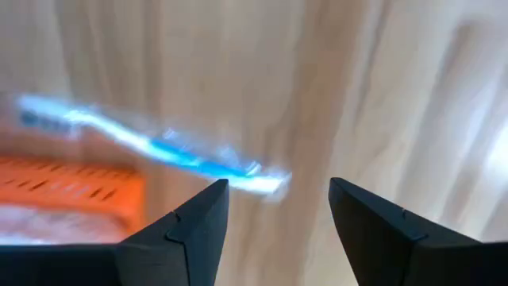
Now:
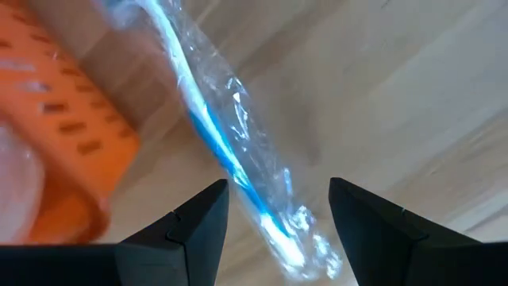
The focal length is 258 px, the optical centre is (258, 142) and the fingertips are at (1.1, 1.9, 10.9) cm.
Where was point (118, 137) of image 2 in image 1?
[124, 182]
